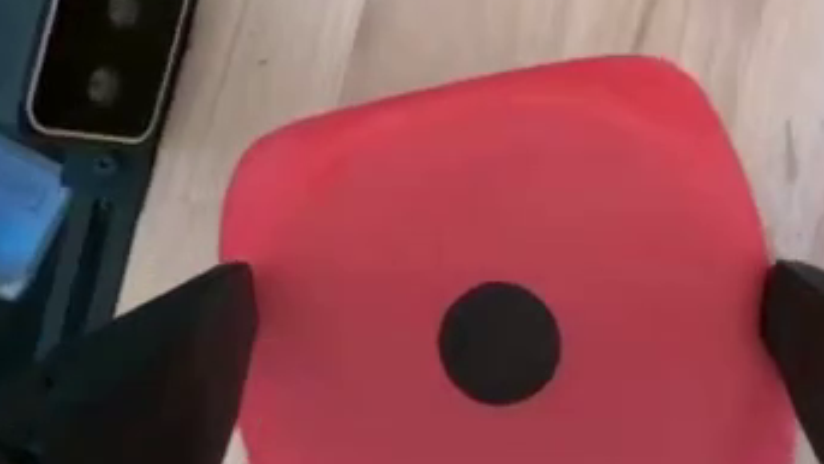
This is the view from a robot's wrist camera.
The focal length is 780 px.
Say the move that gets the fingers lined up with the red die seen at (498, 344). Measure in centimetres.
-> left by 0.2 centimetres; down by 0.5 centimetres
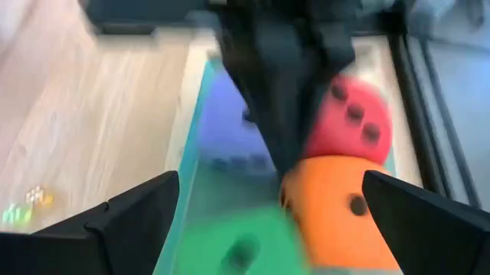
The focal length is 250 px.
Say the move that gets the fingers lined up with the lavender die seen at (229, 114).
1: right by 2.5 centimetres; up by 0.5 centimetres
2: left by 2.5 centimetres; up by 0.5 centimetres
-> 2
